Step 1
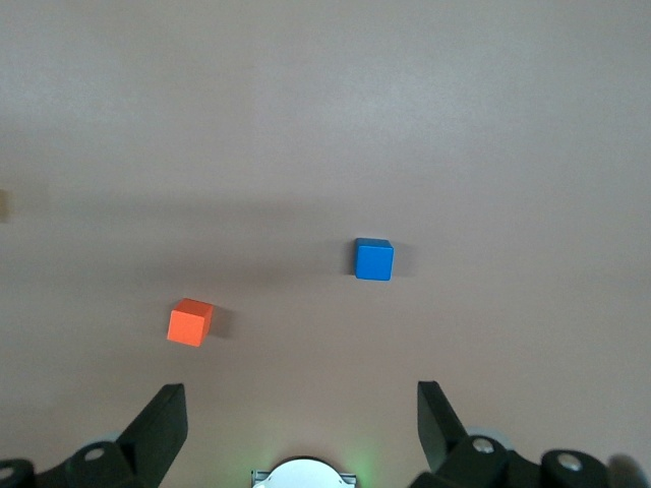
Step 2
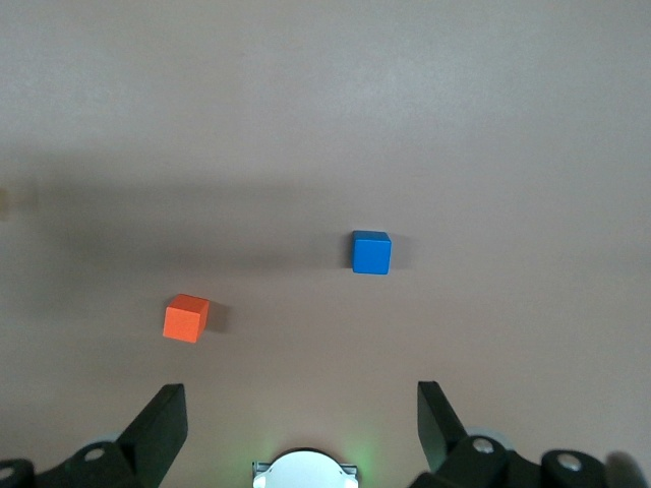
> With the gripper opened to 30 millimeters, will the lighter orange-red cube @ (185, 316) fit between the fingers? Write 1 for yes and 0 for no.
0
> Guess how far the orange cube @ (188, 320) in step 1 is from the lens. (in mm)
574
